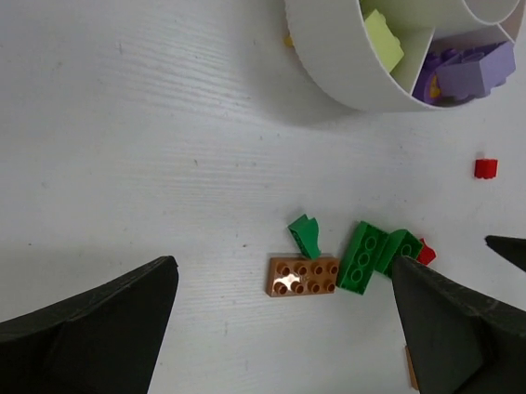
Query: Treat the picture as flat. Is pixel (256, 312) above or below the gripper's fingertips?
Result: below
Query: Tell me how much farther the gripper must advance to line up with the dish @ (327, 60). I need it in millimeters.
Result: ~136 mm
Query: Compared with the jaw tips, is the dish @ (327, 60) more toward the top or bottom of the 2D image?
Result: top
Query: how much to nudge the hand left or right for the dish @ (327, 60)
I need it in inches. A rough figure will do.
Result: 1 in right
